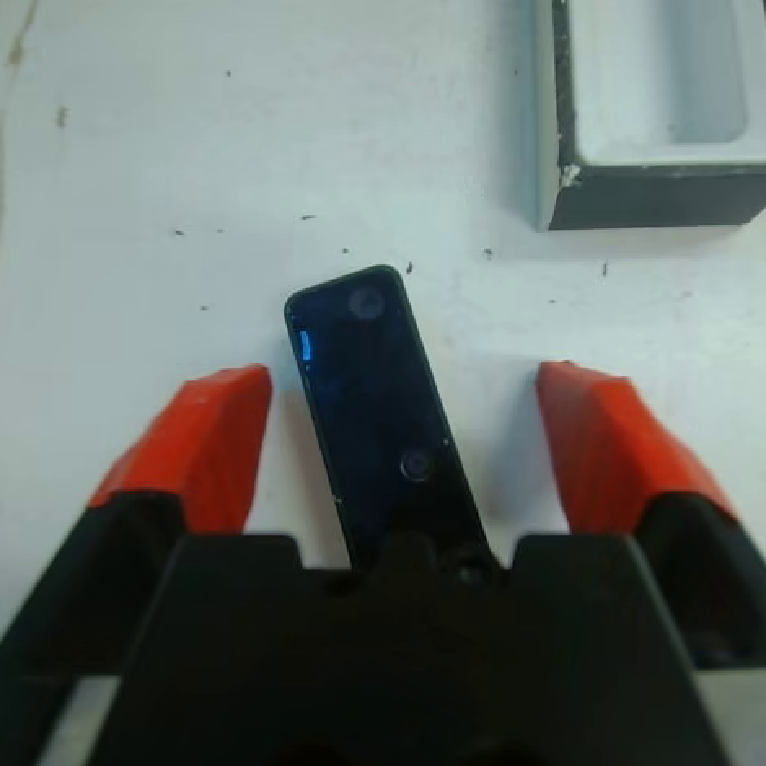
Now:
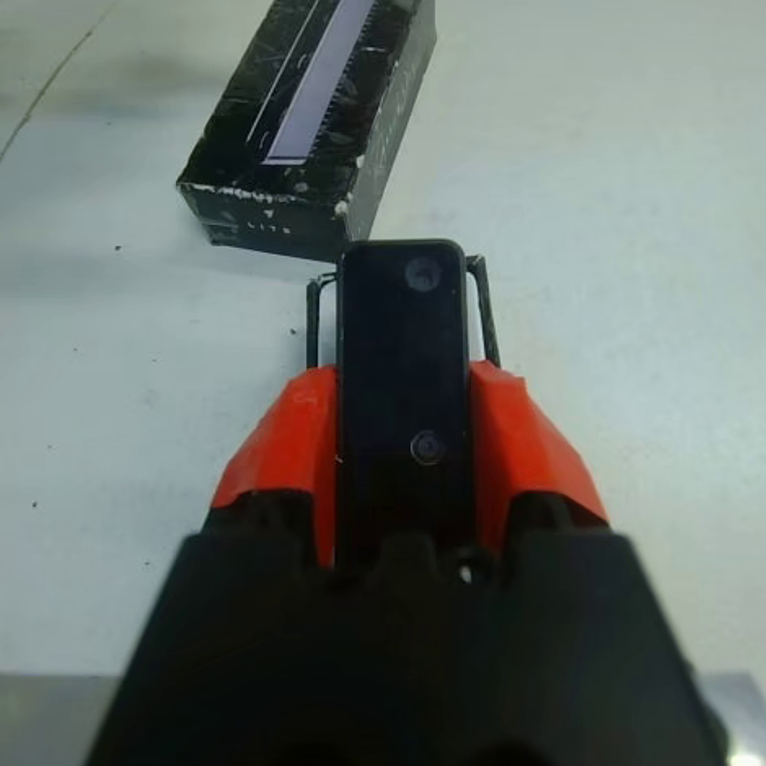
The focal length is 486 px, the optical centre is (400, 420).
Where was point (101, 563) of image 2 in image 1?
[304, 124]
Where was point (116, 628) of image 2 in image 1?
[326, 179]
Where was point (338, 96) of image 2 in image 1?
out of view
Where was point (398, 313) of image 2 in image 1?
moved
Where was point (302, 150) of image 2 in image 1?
out of view
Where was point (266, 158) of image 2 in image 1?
out of view
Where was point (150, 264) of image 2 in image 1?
out of view
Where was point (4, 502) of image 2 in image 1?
[193, 73]
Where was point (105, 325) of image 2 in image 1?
out of view
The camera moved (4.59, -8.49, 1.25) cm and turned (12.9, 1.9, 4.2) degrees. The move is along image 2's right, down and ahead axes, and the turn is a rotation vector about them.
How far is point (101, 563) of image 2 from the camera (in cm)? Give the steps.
Same point in image 1: (304, 124)
Lens distortion: small
Without the rotation = (304, 124) rotated by (-12.9, -1.9, -4.2) degrees = (282, 264)
Disparity in y = 264 - 563 = -299 px
Pixels from centre = 264 - 420 = -156 px
Depth = (focal length * move down - pixels from centre * move ahead) / disparity = (486 * (-8.49) - (-156) * 1.25) / (-299) = (-4126.14 - (-195)) / (-299) = -3931.14 / (-299) = 13.1 cm
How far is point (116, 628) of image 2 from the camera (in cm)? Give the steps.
Same point in image 1: (326, 179)
Lens distortion: small
Without the rotation = (326, 179) rotated by (-12.9, -1.9, -4.2) degrees = (303, 308)
Disparity in y = 308 - 628 = -320 px
Pixels from centre = 308 - 420 = -112 px
Depth = (focal length * move down - pixels from centre * move ahead) / disparity = (486 * (-8.49) - (-112) * 1.25) / (-320) = (-4126.14 - (-140)) / (-320) = -3986.14 / (-320) = 12.5 cm
